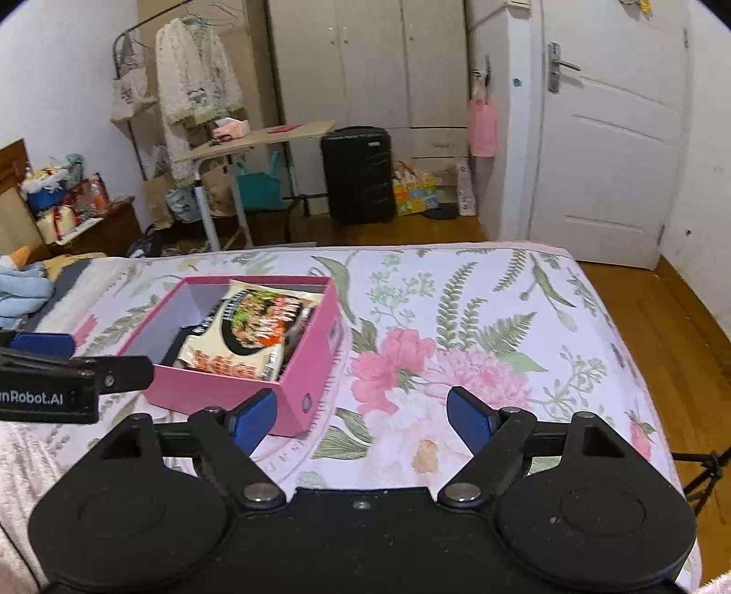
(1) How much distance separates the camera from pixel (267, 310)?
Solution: approx. 42.1 centimetres
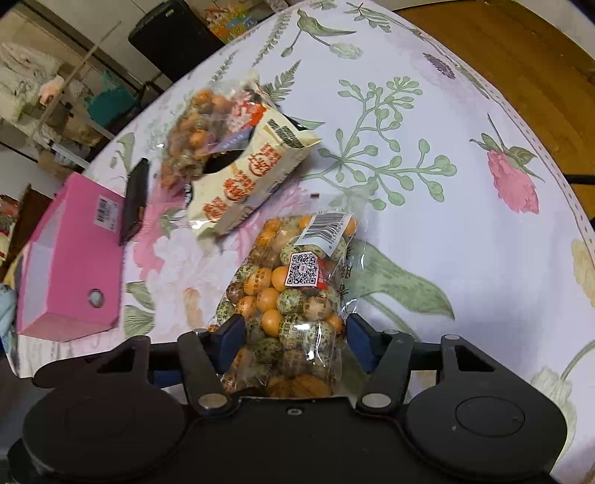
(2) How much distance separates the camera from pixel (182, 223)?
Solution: approx. 29.1 centimetres
